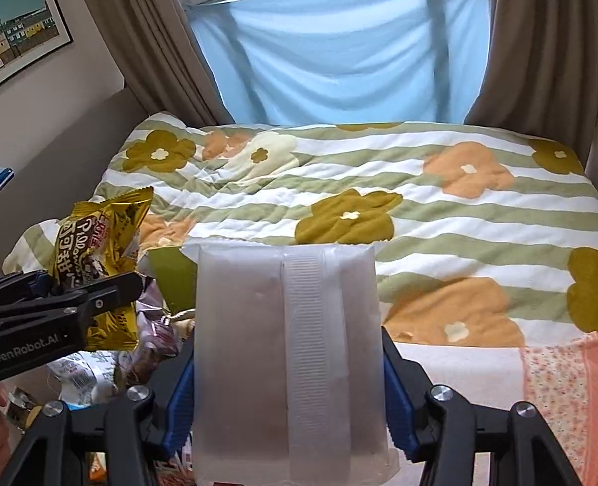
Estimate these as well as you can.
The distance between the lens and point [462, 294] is 578 millimeters.
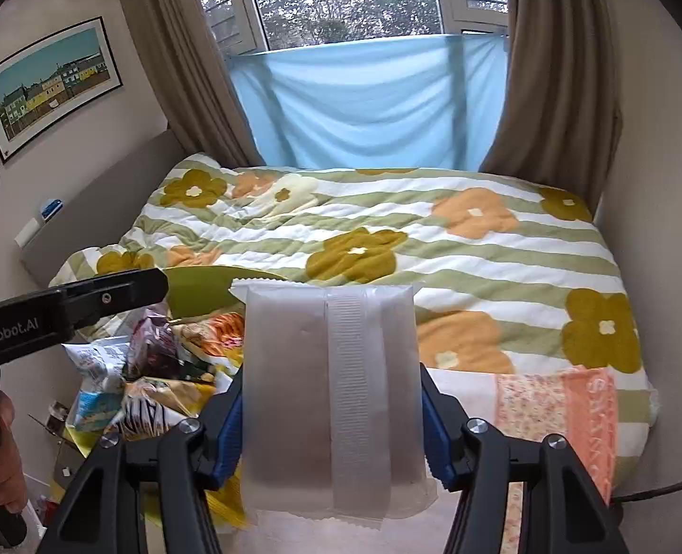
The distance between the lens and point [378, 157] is 1446 millimeters.
